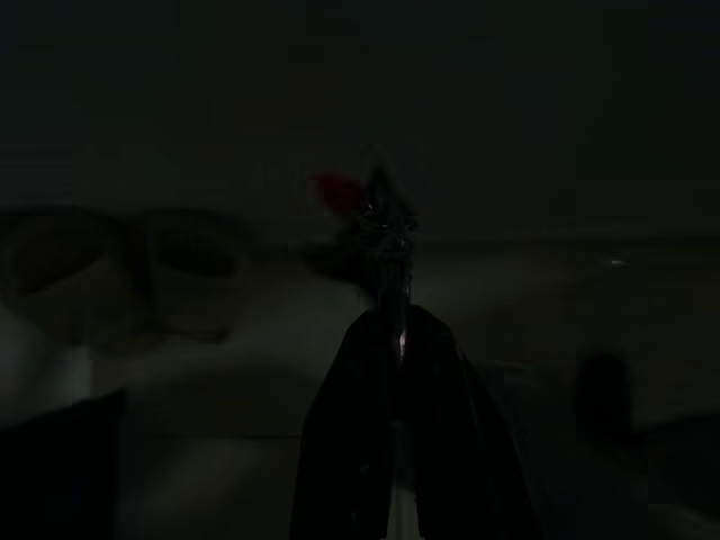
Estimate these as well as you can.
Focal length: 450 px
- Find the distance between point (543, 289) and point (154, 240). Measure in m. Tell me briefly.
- The vector from point (543, 289) to point (154, 240) has a length of 0.61 m.
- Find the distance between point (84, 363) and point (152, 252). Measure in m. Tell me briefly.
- The vector from point (84, 363) to point (152, 252) has a length of 0.29 m.
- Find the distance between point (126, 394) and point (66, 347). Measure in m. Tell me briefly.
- The vector from point (126, 394) to point (66, 347) has a length of 0.13 m.
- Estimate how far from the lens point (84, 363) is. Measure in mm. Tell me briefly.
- The distance between the lens and point (84, 363) is 637 mm.
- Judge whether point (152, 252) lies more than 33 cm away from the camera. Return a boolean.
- true
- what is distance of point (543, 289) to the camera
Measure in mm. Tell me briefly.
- Measured from the camera, point (543, 289) is 760 mm away.
